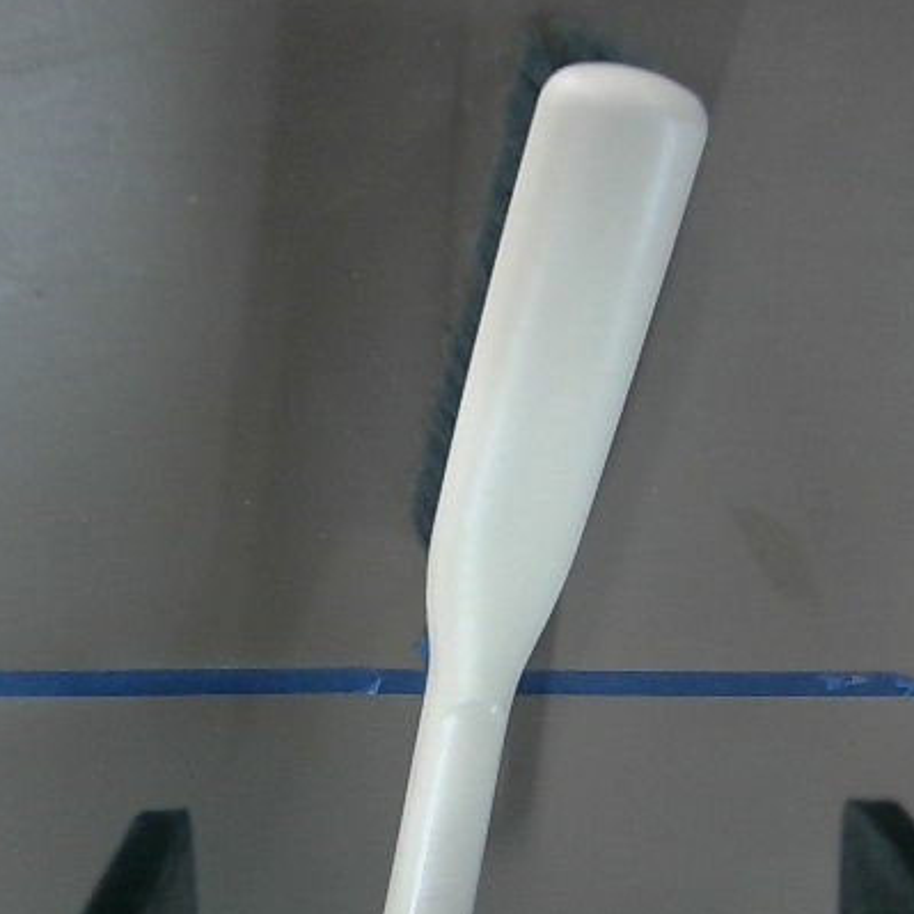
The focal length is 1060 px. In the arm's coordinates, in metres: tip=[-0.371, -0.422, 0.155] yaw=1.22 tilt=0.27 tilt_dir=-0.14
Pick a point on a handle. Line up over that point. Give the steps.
Handle: at (459, 736)
Spot straight below the gripper: (452, 518)
Gap right in the image: about 0.000 m
Gap up in the image: about -0.062 m
Image right, in the arm's axes = (cos(yaw), sin(yaw)) = (cos(1.22), sin(1.22)) = (0.344, 0.939)
Image up, in the arm's axes = (-sin(yaw), cos(yaw)) = (-0.939, 0.344)
Move = gap right * image right + gap up * image up = 0.000 * (0.344, 0.939) + (-0.062) * (-0.939, 0.344) = (0.058, -0.021) m
Target = tip + move = (-0.371, -0.422) + (0.058, -0.021) = (-0.313, -0.443) m
Length of the move = sqrt(0.058^2 + (-0.021)^2) = 0.062 m
Lined up to begin with (within 0.02 m)? 0.062 >= 0.02, so no
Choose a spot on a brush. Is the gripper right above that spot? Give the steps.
Brush: at (617, 134)
Spot straight below the gripper: (452, 518)
Gap right in the image: about 0.036 m
Gap up in the image: about 0.092 m
Image right, in the arm's axes = (cos(yaw), sin(yaw)) = (cos(1.22), sin(1.22)) = (0.344, 0.939)
Image up, in the arm's axes = (-sin(yaw), cos(yaw)) = (-0.939, 0.344)
Move = gap right * image right + gap up * image up = 0.036 * (0.344, 0.939) + 0.092 * (-0.939, 0.344) = (-0.074, 0.065) m
Target = tip + move = (-0.371, -0.422) + (-0.074, 0.065) = (-0.445, -0.357) m
Length of the move = sqrt((-0.074)^2 + 0.065^2) = 0.098 m
Lined up (within 0.02 m)? 0.098 >= 0.02, so no
